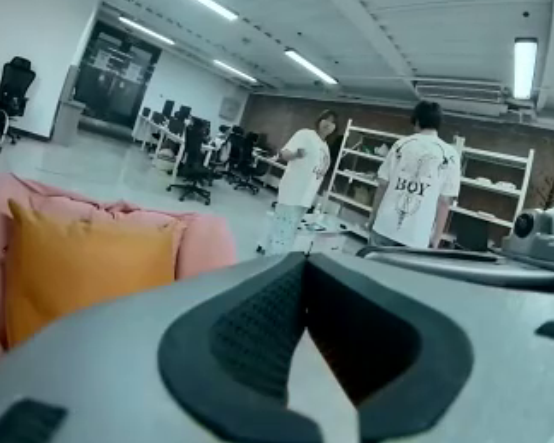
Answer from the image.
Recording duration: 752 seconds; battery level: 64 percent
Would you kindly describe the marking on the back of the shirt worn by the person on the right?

It has a dark printed design with the word "BOY" across it.

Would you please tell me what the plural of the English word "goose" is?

The plural of "goose" is "geese".

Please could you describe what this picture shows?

It shows a tilted view of an office with two people in white tops near white shelves, desks and black chairs in the background, a pink seat with an orange cushion on the left, and a dark gripper in the foreground.

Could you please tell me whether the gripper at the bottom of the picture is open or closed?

Its tips appear to meet, so it looks closed, although there is a gap between the jaws nearer the camera.

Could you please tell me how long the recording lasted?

The recording lasted 752 seconds.

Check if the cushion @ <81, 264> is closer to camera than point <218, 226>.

yes

